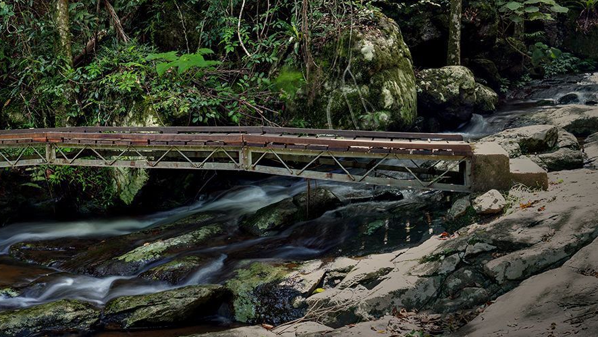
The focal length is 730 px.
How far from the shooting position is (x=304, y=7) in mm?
15094

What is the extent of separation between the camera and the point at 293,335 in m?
8.50

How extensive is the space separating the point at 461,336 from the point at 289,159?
23.1ft

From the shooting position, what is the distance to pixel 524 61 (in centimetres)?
2479

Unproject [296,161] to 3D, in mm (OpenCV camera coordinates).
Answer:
(-80, -132, 13655)

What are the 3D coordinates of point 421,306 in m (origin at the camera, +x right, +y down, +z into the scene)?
(1.34, 1.56, 8.60)

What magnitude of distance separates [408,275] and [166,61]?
771cm

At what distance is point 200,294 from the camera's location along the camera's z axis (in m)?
9.70

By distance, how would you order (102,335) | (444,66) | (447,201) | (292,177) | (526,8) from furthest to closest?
(526,8)
(444,66)
(292,177)
(447,201)
(102,335)

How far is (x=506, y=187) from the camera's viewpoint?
11.3m

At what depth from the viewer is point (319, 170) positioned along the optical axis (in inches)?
479

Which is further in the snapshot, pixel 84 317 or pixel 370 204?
pixel 370 204

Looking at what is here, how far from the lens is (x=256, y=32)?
16403mm

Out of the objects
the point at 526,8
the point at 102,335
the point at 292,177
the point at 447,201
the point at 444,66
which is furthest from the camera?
the point at 526,8

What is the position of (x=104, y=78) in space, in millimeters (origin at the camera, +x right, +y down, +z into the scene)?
(-3976, -1856, 14684)

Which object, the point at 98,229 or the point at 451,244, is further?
the point at 98,229

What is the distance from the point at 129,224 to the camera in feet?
45.6

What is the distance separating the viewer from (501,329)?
7.15 metres

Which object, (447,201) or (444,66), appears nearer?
(447,201)

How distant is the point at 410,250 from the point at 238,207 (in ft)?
15.1

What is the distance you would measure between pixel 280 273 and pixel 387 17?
8749mm

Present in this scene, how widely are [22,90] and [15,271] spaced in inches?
196

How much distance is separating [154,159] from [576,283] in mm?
7836
